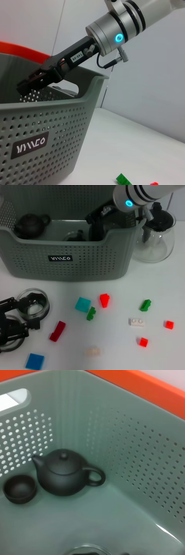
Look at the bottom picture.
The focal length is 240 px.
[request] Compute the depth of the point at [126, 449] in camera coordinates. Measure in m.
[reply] 0.33
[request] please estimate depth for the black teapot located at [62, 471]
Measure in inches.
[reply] 14
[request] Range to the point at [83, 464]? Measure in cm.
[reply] 38
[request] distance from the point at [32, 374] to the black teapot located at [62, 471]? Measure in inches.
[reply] 5
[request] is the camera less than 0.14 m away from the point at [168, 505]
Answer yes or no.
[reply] no
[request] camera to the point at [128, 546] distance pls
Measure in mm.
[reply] 331
